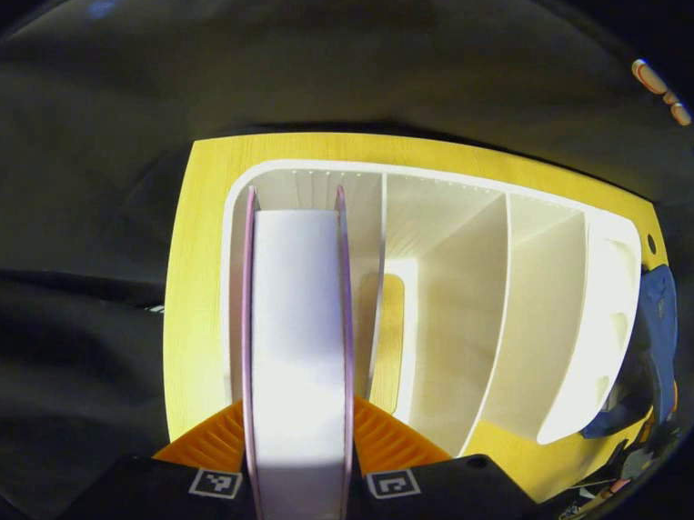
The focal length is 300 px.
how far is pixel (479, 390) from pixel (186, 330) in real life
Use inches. 11.3 inches
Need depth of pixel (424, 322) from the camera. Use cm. 30.0 centimetres
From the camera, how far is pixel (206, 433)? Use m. 0.082 metres
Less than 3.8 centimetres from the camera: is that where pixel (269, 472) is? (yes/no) No
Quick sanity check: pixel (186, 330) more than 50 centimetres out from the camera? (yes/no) No
